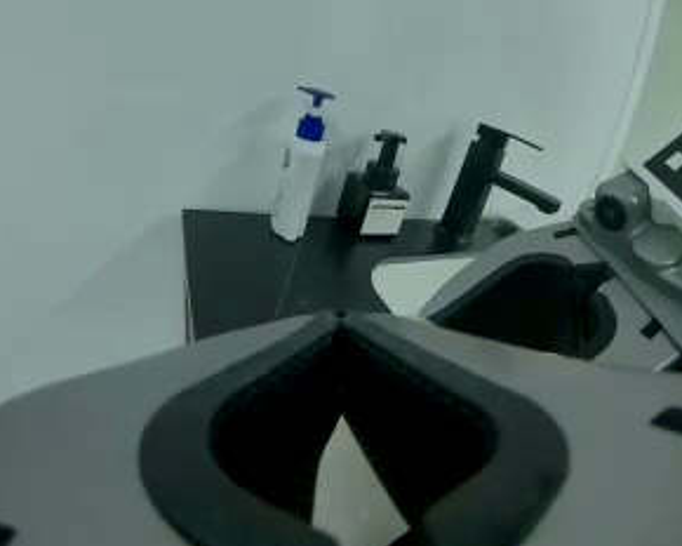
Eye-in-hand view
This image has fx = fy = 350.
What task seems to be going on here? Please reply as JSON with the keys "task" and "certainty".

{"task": "possibly approaching or handling items on a sink counter, such as the pump bottles or tap", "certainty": "low"}

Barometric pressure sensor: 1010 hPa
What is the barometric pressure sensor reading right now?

The barometric pressure sensor reads 1010 hPa.

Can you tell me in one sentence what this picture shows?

A robot gripper is seen up close in front of a dark washroom counter with two pump bottles, a black tap and a white basin against a pale wall.

Hey, which is nearer the camera, the white pump bottle seen at column 299, row 165 or the black tap seen at column 495, row 175?

white pump bottle

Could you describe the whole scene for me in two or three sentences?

The lower part of the view is filled by grey and black gripper parts, with more of the device and part of a black-and-white marker at the right. Behind them is a dark counter holding a white bottle with a blue pump, a dark pump bottle with a pale label, and a black tap beside a white basin. The wall behind is plain and pale, and the image has a dim greenish tint.

